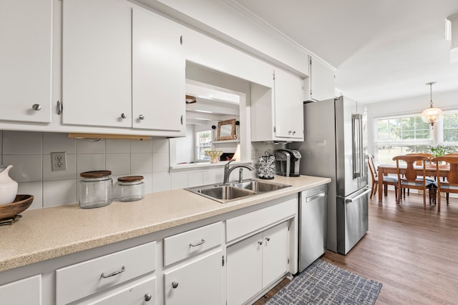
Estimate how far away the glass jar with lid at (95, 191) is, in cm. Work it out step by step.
Edge pixels: (95, 170), (95, 208)
True size ≈ 22.7 cm
Apparent size = 208 − 170 = 38 px
Focal length ≈ 200 px
Depth = focal length × true size / apparent size = 200 × 22.7 / 38 = 119.5 cm
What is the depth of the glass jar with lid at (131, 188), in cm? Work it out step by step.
Edge pixels: (115, 187), (144, 187)
True size ≈ 19.8 cm
Apparent size = 144 − 115 = 29 px
Depth = focal length × true size / apparent size = 200 × 19.8 / 29 = 136.6 cm
